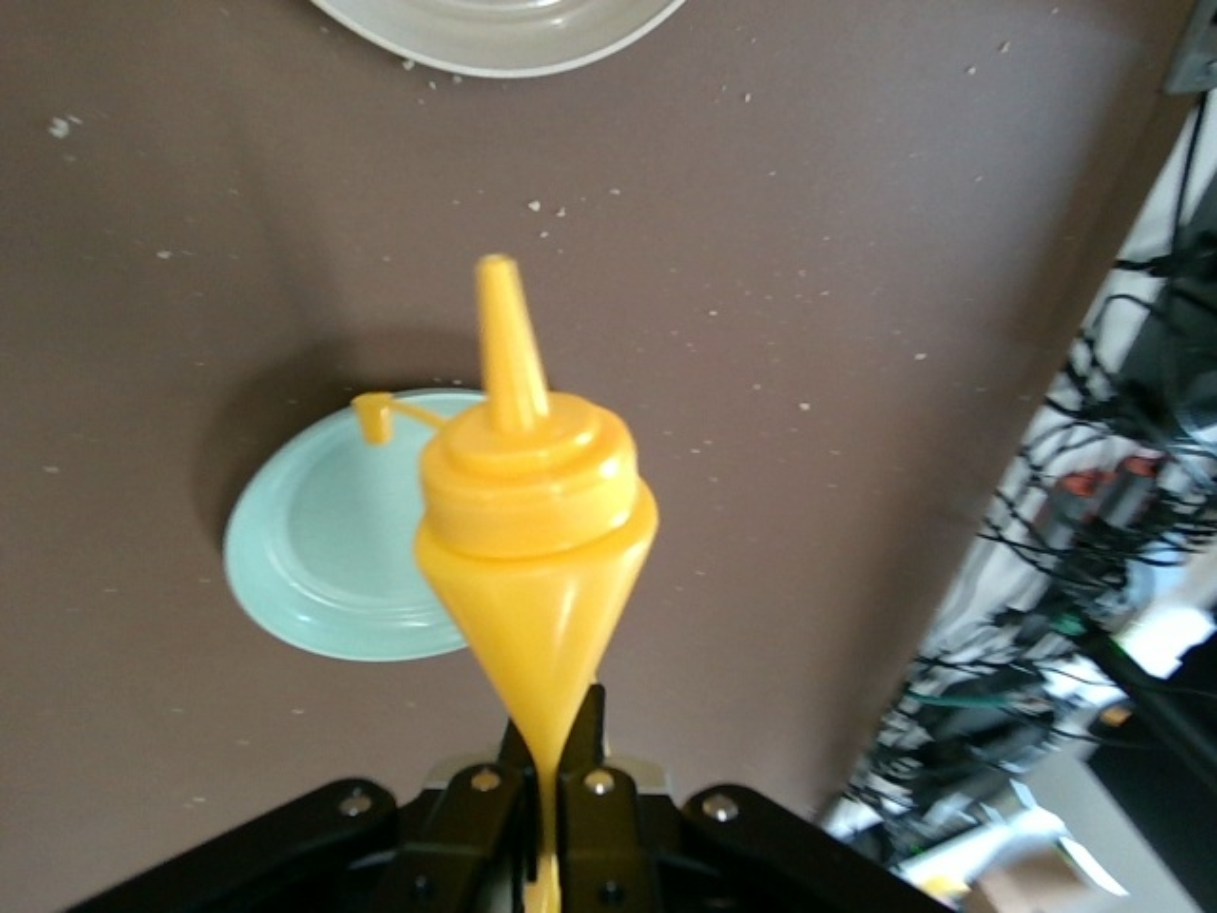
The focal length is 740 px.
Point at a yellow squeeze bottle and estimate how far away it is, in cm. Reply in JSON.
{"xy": [542, 518], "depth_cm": 11.5}
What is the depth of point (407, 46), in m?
0.25
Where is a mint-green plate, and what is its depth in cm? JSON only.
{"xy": [318, 541], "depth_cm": 39.5}
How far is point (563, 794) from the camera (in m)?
0.11
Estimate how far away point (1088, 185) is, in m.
0.44
